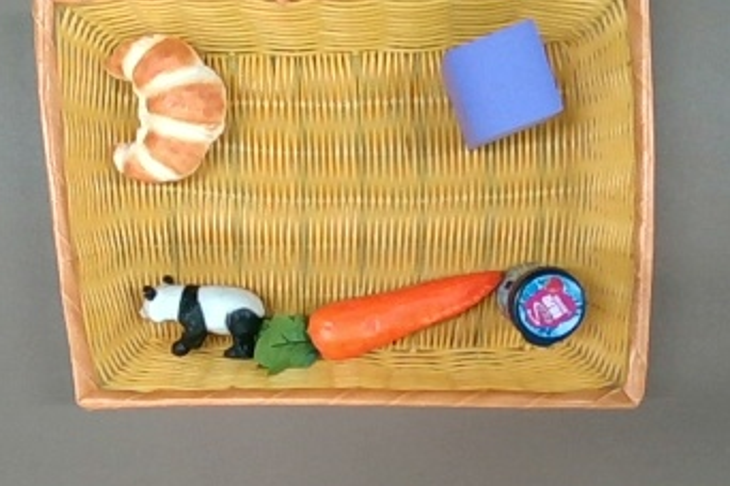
### With y pointing up, when moving the mouse from the toy panda to the purple cube at (x=500, y=77), is the vertical offset positive or negative?
positive

### If the robot finishes with the carrot and moves on to the toy panda, is its sideways motion in the image to the left or right?
left

### If the camera pans left, does the toy panda leave the frame earlier or later than whatever is at the centre right now?
later

### Nudging the croissant so it sits further from the image's vertical centre line means moving it which way, right or left?
left

### If this photo were flipped top-to-bottom, which side of the purple cube at (x=500, y=77) would the carrot be on: right or left?
left

### Interpolating halfway from the purple cube at (x=500, y=77) toward the croissant, is the new point to the left or right of where you started?
left

